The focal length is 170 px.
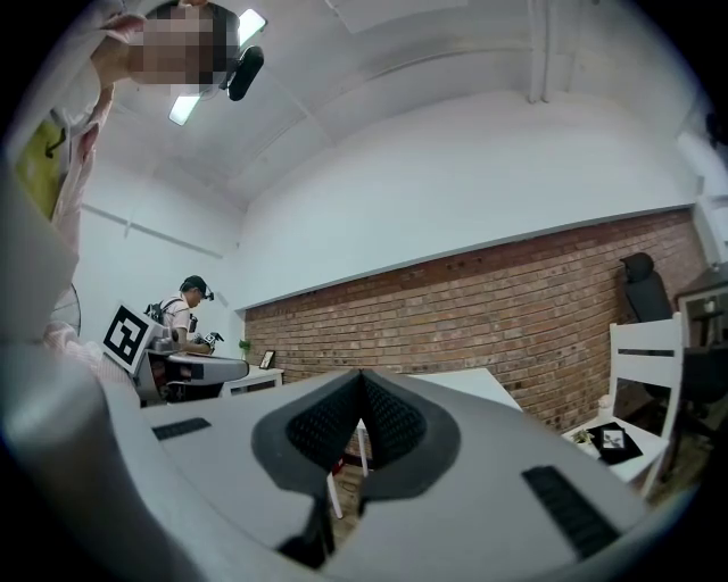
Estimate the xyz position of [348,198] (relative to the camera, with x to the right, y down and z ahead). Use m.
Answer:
(-0.141, -0.728, 1.307)

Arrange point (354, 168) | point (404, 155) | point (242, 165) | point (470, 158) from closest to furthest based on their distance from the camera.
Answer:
1. point (470, 158)
2. point (404, 155)
3. point (354, 168)
4. point (242, 165)

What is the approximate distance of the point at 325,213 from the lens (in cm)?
138.7

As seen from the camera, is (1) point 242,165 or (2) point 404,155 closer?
(2) point 404,155

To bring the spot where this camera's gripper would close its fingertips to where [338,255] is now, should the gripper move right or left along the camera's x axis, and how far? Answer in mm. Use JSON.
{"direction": "left", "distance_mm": 194}

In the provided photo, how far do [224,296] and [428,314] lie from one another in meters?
2.27

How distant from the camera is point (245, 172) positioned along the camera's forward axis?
175.7 centimetres

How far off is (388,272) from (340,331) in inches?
22.00

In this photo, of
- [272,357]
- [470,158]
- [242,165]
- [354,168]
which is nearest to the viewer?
[470,158]

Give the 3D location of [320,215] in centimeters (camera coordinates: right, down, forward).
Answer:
(-40.1, -63.0, 141.1)

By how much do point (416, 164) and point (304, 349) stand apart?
68.27 inches

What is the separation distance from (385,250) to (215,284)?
2072mm

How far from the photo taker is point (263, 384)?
59.30 inches

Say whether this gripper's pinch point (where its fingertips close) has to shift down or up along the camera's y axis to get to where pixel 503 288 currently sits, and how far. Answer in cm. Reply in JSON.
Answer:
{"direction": "up", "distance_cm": 4.6}

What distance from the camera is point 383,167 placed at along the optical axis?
4.004 ft

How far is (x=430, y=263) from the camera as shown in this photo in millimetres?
1059

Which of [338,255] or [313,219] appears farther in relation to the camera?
[313,219]

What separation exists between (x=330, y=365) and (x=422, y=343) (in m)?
0.70

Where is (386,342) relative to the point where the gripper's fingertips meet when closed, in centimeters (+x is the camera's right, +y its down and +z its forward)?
(13.9, 31.0, 97.1)

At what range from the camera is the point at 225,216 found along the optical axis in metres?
1.96

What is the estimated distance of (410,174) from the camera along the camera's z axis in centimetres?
110.4

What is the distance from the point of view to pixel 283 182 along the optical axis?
6.244 feet

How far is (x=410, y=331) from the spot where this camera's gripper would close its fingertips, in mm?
989

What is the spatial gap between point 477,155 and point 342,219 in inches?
43.75

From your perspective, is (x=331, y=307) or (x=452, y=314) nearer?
(x=452, y=314)

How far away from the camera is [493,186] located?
2.708 feet

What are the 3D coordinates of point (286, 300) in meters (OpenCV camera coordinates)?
(-0.781, 0.134, 1.583)
